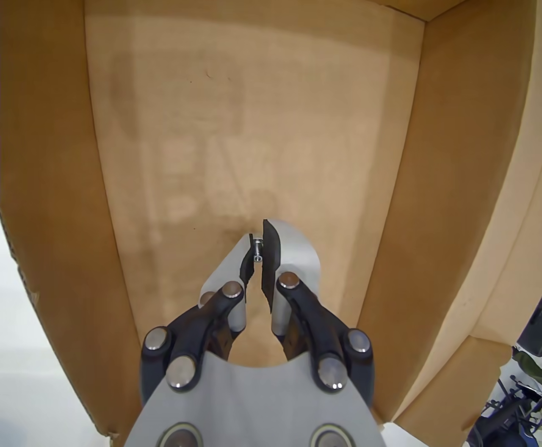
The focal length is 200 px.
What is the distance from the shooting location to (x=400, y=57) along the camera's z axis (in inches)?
4.95

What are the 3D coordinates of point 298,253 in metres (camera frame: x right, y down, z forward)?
(0.018, 0.014, 0.098)

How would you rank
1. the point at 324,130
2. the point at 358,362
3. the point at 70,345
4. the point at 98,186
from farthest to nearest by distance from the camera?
the point at 324,130
the point at 98,186
the point at 70,345
the point at 358,362

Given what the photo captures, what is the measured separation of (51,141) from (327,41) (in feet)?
0.493

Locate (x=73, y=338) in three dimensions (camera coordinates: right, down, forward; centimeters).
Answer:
(-8.3, 4.9, 8.8)

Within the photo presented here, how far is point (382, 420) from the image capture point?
0.170 meters

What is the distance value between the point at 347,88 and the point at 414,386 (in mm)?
232

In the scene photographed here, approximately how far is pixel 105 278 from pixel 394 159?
21.2 centimetres

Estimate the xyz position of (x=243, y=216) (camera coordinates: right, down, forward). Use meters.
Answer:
(-0.012, -0.006, 0.142)

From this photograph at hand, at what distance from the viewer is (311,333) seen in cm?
6.8

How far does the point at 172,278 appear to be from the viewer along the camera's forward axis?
14.6cm

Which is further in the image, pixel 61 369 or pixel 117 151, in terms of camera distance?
pixel 61 369

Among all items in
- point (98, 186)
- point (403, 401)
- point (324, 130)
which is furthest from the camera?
point (403, 401)

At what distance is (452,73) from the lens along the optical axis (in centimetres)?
11.3

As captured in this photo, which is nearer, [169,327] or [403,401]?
[169,327]

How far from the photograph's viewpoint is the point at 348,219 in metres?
0.163

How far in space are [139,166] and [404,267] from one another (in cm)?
20.0

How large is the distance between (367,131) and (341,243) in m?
0.088

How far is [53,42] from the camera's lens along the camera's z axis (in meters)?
0.068

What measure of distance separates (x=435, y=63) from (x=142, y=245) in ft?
0.761

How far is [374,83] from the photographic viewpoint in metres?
0.129

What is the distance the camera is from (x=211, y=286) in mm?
89

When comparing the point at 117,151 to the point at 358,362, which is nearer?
the point at 358,362
